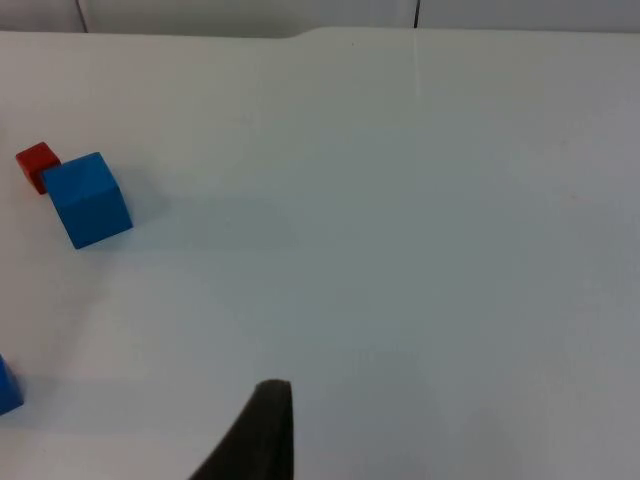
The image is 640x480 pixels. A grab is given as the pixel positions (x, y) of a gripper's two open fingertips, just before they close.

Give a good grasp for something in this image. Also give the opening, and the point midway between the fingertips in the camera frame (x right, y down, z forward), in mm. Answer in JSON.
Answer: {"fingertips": [[45, 221], [131, 190]], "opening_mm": 71, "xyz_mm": [-190, -43, 509]}

